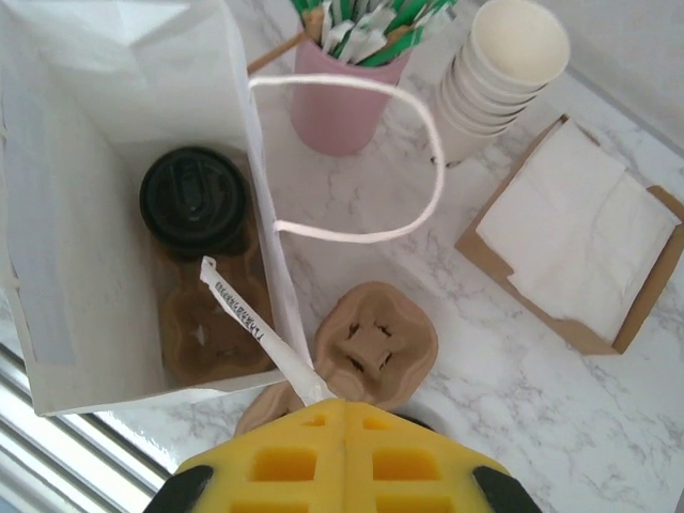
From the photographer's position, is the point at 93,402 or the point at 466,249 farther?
the point at 466,249

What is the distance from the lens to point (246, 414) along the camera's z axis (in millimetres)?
383

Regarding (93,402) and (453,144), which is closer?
(93,402)

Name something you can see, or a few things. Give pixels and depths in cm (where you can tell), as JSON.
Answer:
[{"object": "paper-wrapped straw", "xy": [251, 326]}, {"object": "open white paper bag", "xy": [63, 160], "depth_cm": 25.9}, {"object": "napkin tray", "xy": [641, 310], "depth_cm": 47.5}, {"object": "takeout coffee", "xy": [196, 201], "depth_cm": 33.9}, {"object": "brown carrier", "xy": [210, 326], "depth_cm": 43.8}]

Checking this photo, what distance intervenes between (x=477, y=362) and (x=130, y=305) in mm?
363

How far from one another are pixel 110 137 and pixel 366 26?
0.22 meters

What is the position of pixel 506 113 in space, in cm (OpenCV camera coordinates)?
(15.3, -13.6, 39.1)

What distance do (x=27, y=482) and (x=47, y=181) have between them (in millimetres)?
316

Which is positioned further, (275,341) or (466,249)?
(466,249)

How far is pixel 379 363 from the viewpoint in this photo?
426mm

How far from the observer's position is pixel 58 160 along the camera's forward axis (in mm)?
252

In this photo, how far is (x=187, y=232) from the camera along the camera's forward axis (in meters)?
0.34

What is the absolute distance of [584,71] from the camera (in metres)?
0.61

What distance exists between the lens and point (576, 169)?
49.8 cm

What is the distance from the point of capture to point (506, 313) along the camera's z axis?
0.50 meters

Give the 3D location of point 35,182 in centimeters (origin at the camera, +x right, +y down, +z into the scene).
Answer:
(-16.3, -4.1, 22.3)

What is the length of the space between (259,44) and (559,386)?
1.818ft

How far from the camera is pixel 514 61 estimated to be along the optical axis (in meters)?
0.39
